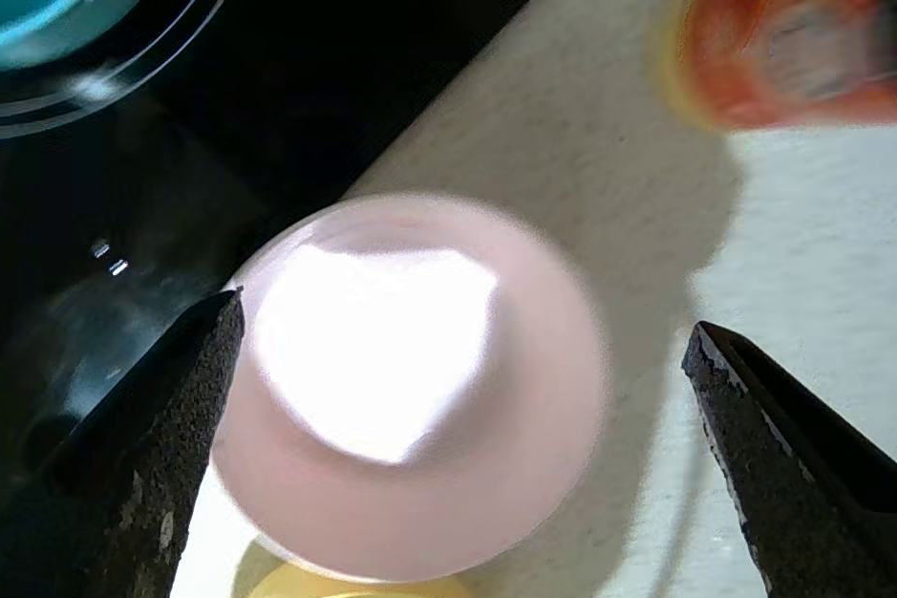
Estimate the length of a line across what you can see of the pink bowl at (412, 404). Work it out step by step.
Real span ≈ 12.6 cm
Edges: (392, 581), (436, 196)
Span in the image = √((436 − 392)² + (581 − 196)²) = 388 px
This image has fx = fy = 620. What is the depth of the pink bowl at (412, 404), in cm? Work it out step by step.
Distance from the camera = focal length × real span ÷ span in the image = 620 × 12.6 ÷ 388 = 20.1 cm
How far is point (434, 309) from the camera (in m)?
0.217
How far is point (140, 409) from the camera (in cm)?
8.7
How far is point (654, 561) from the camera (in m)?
0.275
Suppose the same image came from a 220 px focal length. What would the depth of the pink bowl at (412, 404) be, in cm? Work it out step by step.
Distance from the camera = focal length × real span ÷ span in the image = 220 × 12.6 ÷ 388 = 7.1 cm
